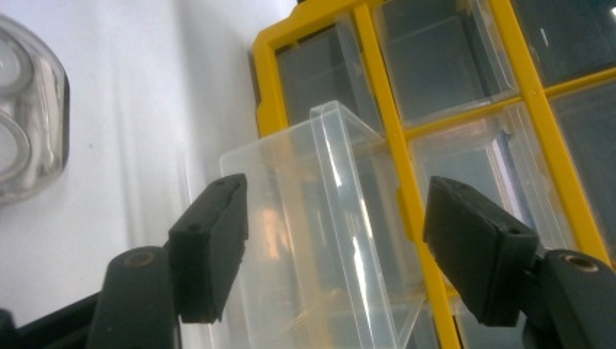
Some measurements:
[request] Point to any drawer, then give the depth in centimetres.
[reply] column 327, row 233, 15.2 centimetres
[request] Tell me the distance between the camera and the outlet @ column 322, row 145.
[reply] I can't answer that: there isn't an outlet in the photo.
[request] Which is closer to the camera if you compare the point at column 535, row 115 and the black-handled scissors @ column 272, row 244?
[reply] I don't see any black-handled scissors in this image.
